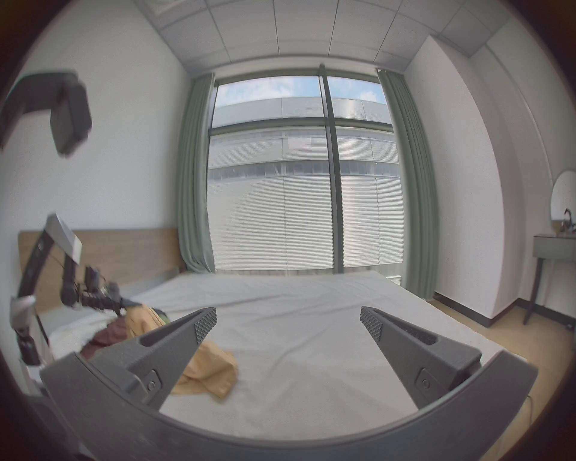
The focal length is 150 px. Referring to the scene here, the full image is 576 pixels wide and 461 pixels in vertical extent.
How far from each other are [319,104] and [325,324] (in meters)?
2.09

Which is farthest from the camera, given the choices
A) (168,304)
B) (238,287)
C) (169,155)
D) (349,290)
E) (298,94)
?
(298,94)

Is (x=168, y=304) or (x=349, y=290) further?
(x=349, y=290)

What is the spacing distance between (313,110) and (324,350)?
208.4 centimetres

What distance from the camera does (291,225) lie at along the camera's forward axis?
1.57 metres

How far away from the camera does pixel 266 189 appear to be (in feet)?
5.13

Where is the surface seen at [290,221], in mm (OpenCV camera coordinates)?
(20, -93, 1571)

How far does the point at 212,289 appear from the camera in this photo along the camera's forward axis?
1.08 metres

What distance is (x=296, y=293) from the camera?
1029mm

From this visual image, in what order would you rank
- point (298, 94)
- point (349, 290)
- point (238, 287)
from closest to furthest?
point (349, 290) < point (238, 287) < point (298, 94)

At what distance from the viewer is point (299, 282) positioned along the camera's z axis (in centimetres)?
125.4

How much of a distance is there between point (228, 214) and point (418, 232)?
195.3 centimetres

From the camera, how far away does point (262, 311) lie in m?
0.80

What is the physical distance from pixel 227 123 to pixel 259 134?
0.45 m

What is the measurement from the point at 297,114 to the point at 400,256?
1.91 meters

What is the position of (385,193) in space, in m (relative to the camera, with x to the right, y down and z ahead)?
(1.010, -0.386, 1.425)

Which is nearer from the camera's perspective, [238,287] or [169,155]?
[238,287]

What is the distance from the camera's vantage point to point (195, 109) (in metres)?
1.38

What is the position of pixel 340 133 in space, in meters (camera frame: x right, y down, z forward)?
(0.564, -1.052, 1.470)

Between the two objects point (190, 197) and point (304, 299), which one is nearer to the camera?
point (304, 299)

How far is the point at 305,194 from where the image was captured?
5.139ft

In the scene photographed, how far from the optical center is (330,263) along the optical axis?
1576 mm

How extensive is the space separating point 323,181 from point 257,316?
1.38 meters
